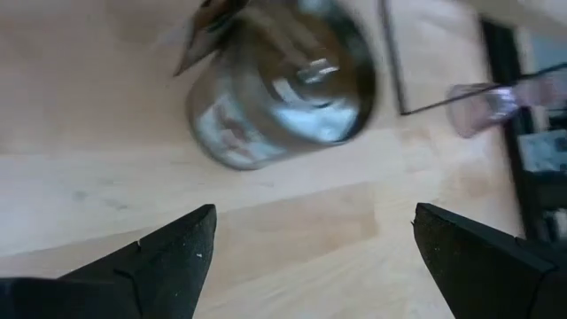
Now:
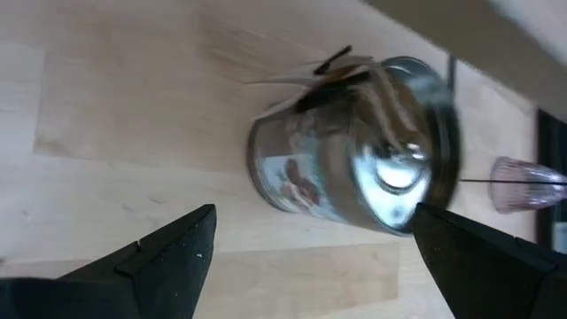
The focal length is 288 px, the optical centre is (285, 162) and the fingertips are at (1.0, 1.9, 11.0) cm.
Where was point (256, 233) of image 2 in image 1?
[219, 196]
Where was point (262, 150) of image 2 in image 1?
[196, 111]
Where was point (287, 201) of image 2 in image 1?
[232, 152]
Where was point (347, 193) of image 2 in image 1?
[267, 115]
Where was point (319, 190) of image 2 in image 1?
[245, 124]
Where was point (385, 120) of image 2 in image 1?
[286, 42]
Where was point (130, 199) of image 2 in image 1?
[84, 186]
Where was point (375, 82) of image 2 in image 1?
[258, 2]
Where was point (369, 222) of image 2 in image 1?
[306, 144]
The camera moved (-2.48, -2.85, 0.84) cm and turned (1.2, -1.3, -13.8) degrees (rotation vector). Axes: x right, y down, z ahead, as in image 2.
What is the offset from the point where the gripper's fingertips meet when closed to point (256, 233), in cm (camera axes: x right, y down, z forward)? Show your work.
Same point in image 1: (219, 196)
Lens distortion: small
With the camera's turn undone = (219, 196) rotated by (-1.2, 1.3, 13.8) degrees = (219, 186)
Parallax in y = 186 - 233 = -47 px
Pixels from centre = 186 - 162 = 24 px
Depth = (focal length * move down - pixels from centre * move ahead) / parallax = (288 * (-2.85) - 24 * 0.84) / (-47) = (-820.8 - 20.16) / (-47) = -840.96 / (-47) = 17.9 cm
Right of the camera = (x - centre x) * depth / focal length = (256 - 285) * 17.9 / 288 = -1.8 cm
Down from the camera = (y - centre y) * depth / focal length = (233 - 162) * 17.9 / 288 = 4.4 cm
From the fingertips = (right, down, depth) - fingertips = (-1.8, 4.4, 17.9) - (1.0, 1.9, 11.0) = (-2.8, 2.5, 6.9) cm
Is that point where the fingertips would close? no
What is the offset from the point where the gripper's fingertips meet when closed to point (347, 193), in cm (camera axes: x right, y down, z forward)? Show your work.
Same point in image 1: (267, 115)
Lens distortion: small
With the camera's turn undone = (267, 115) rotated by (-1.2, 1.3, 13.8) degrees = (284, 119)
Parallax in y = 119 - 193 = -74 px
Pixels from centre = 119 - 162 = -43 px
Depth = (focal length * move down - pixels from centre * move ahead) / parallax = (288 * (-2.85) - (-43) * 0.84) / (-74) = (-820.8 - (-36.12)) / (-74) = -784.68 / (-74) = 10.6 cm
Right of the camera = (x - centre x) * depth / focal length = (347 - 285) * 10.6 / 288 = 2.3 cm
Down from the camera = (y - centre y) * depth / focal length = (193 - 162) * 10.6 / 288 = 1.1 cm
From the fingertips = (right, down, depth) - fingertips = (2.3, 1.1, 10.6) - (1.0, 1.9, 11.0) = (1.3, -0.8, -0.4) cm
Is that point where the fingertips would close? yes
